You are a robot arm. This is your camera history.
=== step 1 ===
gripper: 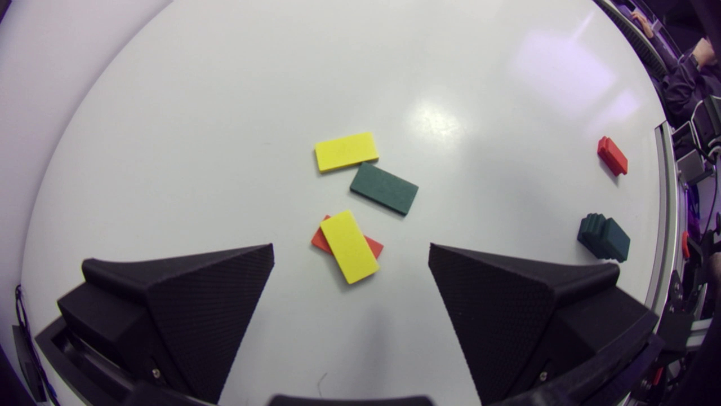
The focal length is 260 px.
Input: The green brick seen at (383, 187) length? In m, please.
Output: Around 0.042 metres long.
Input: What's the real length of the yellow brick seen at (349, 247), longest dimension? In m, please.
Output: 0.042 metres, roughly.
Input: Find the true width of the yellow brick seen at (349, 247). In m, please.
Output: Just about 0.021 metres.
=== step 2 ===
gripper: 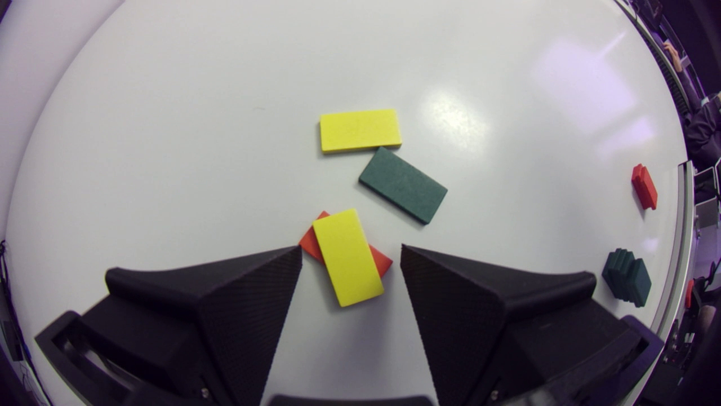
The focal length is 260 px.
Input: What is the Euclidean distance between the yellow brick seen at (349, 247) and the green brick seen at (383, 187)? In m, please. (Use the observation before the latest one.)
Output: Looks like 0.045 metres.
